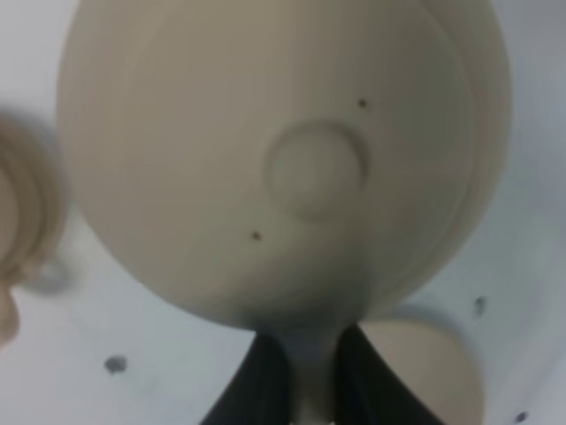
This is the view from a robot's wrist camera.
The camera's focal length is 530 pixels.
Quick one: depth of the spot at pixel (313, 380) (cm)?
10.6 centimetres.
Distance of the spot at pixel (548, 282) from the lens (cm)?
26.5 centimetres.
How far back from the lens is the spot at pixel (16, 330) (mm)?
200 millimetres.
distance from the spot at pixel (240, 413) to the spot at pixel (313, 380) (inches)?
1.0 inches.
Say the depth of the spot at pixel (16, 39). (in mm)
180 millimetres.
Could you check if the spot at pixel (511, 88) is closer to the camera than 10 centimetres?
Nope.
